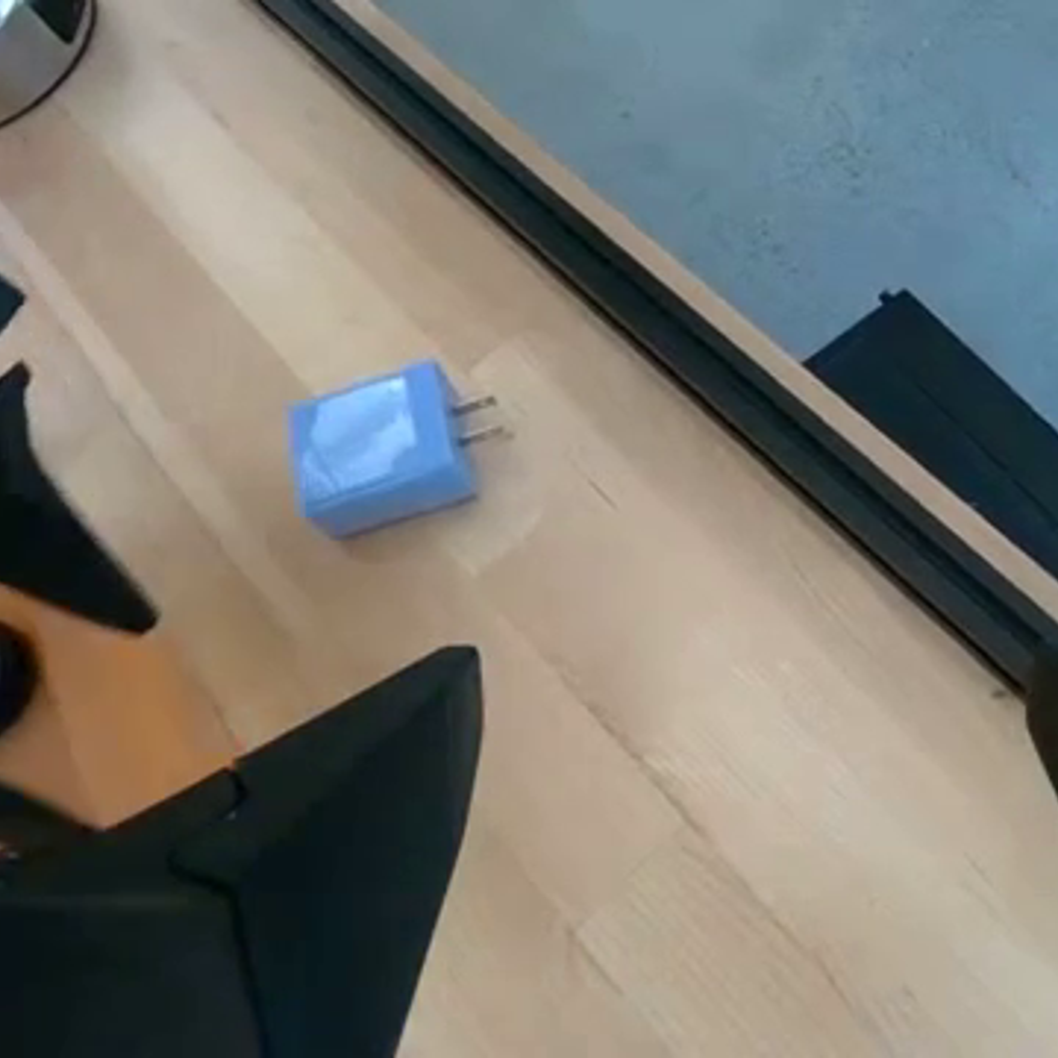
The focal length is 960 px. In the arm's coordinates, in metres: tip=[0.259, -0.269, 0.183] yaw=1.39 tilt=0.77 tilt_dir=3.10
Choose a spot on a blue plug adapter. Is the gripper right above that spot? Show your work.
Blue plug adapter: pixel (374, 456)
Spot straight below the gripper: (791, 841)
Error right in the picture: about -0.134 m
Error up in the picture: about 0.122 m
Picture right, in the arm's axes = (cos(yaw), sin(yaw)) = (cos(1.39), sin(1.39)) = (0.180, 0.984)
Picture up, in the arm's axes = (-sin(yaw), cos(yaw)) = (-0.984, 0.180)
Move = error right * picture right + error up * picture up = -0.134 * (0.180, 0.984) + 0.122 * (-0.984, 0.180) = (-0.144, -0.110) m
Target = tip + move = (0.259, -0.269) + (-0.144, -0.110) = (0.115, -0.379) m
Distance to move = sqrt((-0.144)^2 + (-0.110)^2) = 0.181 m
Lined up (within 0.02 m)? 0.181 >= 0.02, so no
